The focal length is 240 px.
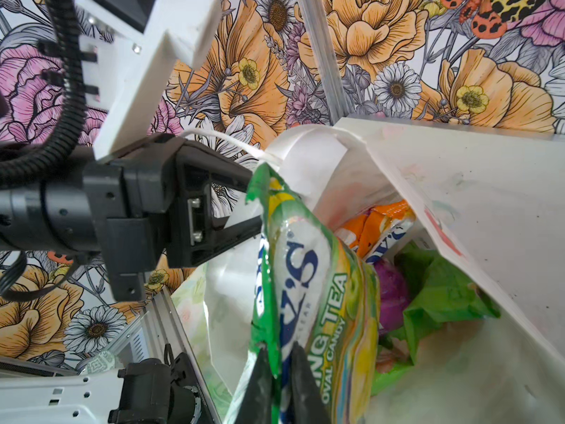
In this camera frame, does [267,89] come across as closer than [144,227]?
No

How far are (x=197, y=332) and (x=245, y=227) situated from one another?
17.29 inches

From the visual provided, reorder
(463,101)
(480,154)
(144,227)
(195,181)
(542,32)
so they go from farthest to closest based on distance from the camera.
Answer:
(463,101) > (480,154) > (542,32) > (195,181) > (144,227)

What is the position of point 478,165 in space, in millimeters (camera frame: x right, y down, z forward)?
(369, -81, 454)

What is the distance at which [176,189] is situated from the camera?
0.124 m

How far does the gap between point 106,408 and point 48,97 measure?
1.509 feet

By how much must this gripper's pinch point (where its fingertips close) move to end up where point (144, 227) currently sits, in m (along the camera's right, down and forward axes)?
(-0.059, -0.049, 0.012)

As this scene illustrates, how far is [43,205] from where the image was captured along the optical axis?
0.115 metres

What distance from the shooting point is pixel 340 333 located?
105mm

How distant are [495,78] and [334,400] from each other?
0.605m

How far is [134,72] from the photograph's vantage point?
0.107m

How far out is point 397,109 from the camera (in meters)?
0.658

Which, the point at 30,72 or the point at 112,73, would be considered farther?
the point at 30,72

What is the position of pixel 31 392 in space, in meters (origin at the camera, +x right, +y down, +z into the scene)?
(-0.282, 0.188, 0.254)

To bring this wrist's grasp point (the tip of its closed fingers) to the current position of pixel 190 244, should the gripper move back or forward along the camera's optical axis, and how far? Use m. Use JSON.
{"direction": "forward", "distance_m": 0.047}

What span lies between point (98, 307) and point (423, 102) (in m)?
0.908

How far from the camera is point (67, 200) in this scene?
116 millimetres

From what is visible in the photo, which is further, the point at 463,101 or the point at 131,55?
the point at 463,101

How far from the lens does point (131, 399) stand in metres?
0.289

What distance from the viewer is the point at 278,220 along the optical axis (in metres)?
0.090

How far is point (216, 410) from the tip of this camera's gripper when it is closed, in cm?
40.4

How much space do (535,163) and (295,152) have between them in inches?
19.70

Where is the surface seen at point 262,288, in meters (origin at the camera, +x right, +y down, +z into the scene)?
(-0.007, 0.026, 0.083)

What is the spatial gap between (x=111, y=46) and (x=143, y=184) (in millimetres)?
63

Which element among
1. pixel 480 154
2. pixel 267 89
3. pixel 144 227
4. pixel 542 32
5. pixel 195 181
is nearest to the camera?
pixel 144 227

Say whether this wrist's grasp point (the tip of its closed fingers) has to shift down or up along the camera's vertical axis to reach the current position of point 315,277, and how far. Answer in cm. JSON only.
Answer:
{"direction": "up", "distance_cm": 3.0}

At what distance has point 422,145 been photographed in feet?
1.790
